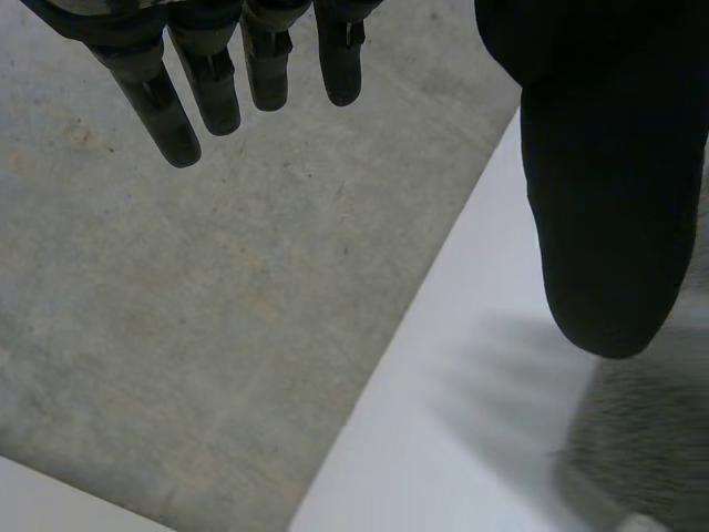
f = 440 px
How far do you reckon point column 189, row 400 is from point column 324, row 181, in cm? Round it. approx 29cm
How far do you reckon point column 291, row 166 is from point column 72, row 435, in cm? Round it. approx 37cm
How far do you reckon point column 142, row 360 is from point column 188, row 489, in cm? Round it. approx 15cm
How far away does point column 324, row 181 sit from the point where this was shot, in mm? 508mm.
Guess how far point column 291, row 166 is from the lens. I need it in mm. The camera is 500mm from point column 291, row 166.
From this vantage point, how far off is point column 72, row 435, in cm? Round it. It's about 46cm away.
